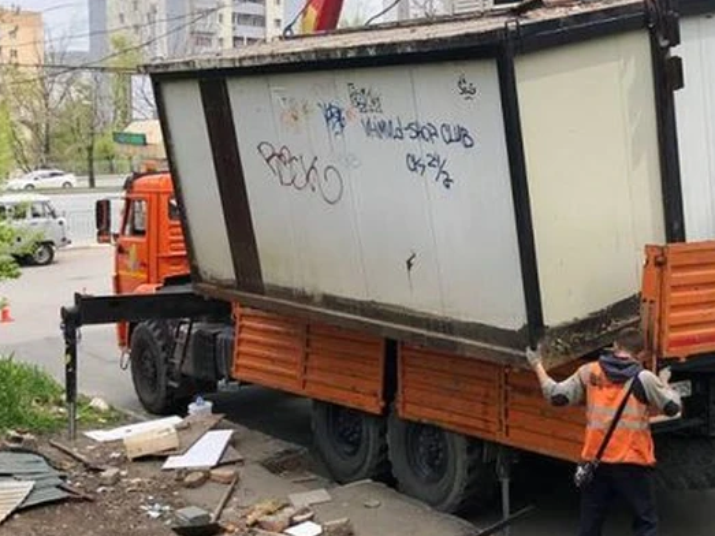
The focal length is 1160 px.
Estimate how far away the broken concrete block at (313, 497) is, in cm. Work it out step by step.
Endpoints: (289, 502), (331, 494)
True size ≈ 29.1 cm
Size in pixels = sqrt((331 - 289)^2 + (502 - 494)^2) = 43 px
Depth = focal length * true size / size in pixels = 1160 * 29.1 / 43 = 785.0 cm
